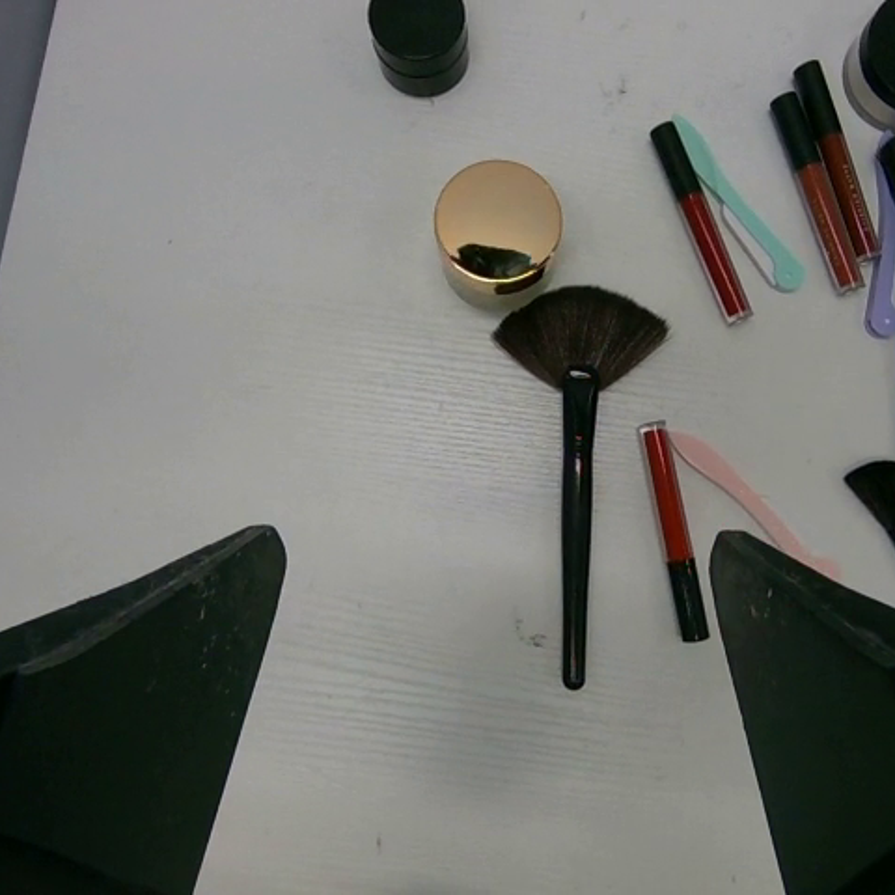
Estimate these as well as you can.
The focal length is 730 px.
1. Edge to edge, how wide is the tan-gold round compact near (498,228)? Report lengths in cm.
Maybe 5.4 centimetres.
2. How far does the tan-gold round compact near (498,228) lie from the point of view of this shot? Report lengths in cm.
About 30.8 centimetres from the camera.
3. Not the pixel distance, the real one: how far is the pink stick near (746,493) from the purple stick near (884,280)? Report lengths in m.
Around 0.125 metres.
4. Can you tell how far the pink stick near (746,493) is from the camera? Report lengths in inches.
Approximately 13.6 inches.
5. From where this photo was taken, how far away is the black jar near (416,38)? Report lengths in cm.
It's 32.9 centimetres away.
